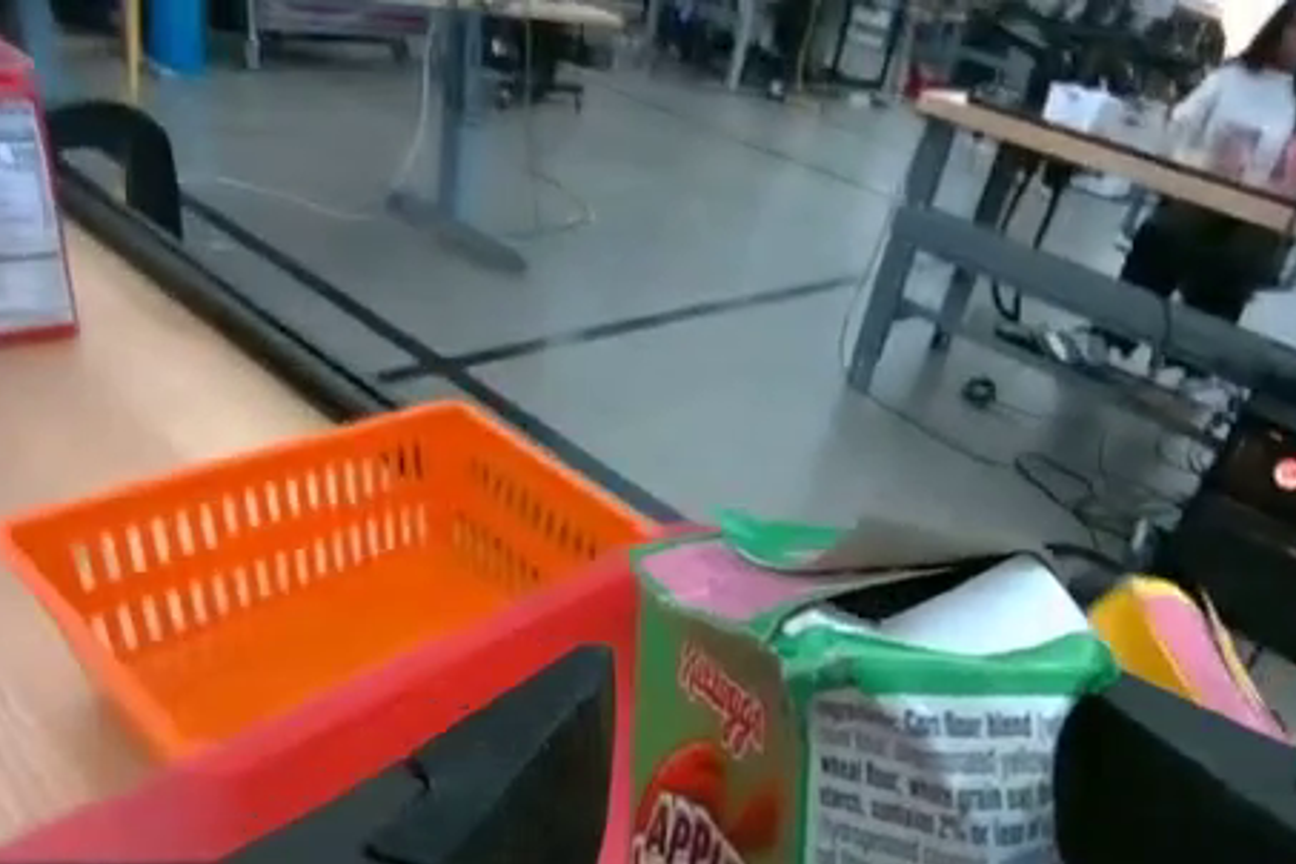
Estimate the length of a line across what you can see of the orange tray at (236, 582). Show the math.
Physical span ≈ 15.4 cm
Edges: (75, 649), (527, 440)
Span in the image = sqrt((527 - 75)^2 + (649 - 440)^2) = 498 px
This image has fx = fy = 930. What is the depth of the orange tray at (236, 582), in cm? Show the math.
Distance = focal length * physical span / span in the image = 930 * 15.4 / 498 = 28.8 cm
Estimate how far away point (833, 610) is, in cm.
8.8
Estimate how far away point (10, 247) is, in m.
0.395
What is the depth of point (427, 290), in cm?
269.3
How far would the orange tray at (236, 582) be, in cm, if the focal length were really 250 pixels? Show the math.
Distance = focal length * physical span / span in the image = 250 * 15.4 / 498 = 7.7 cm
